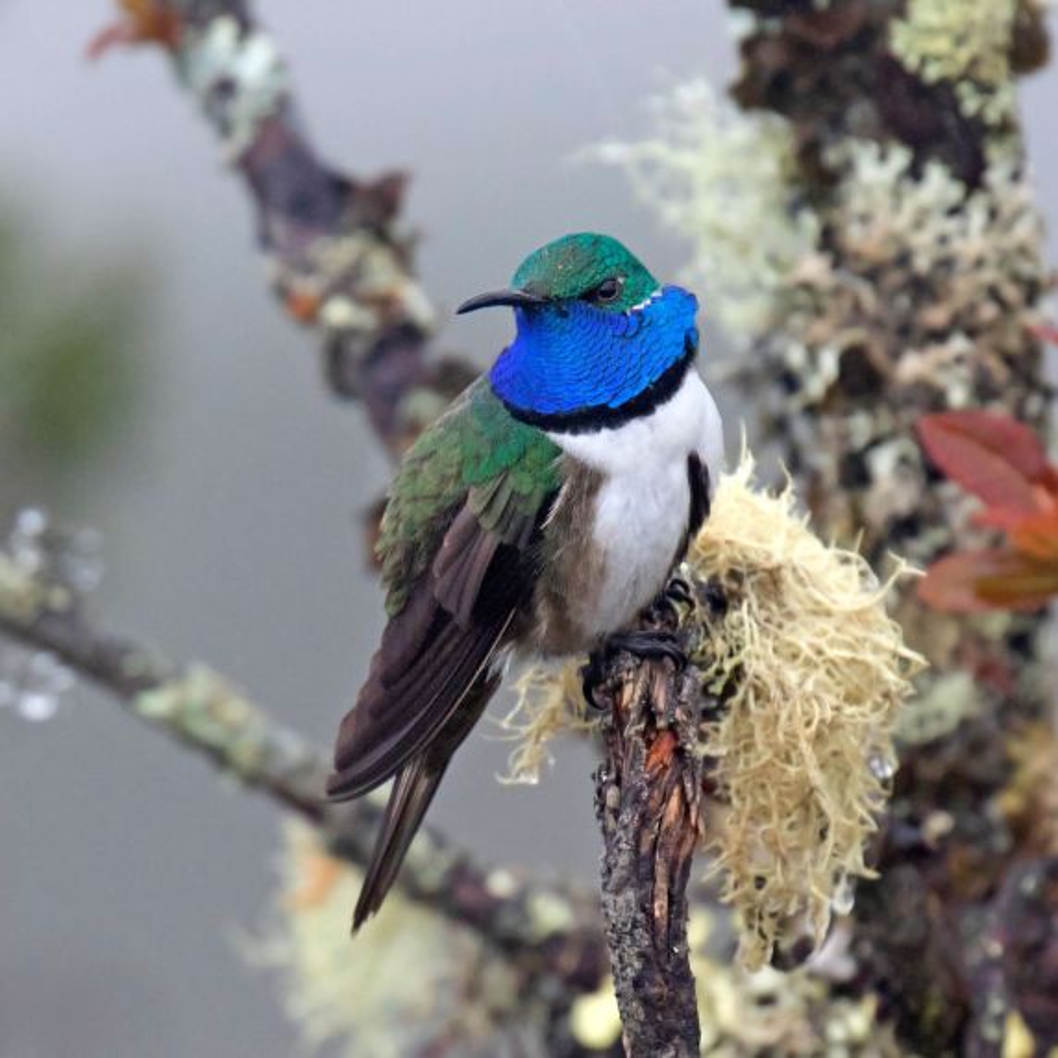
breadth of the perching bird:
4 centimeters
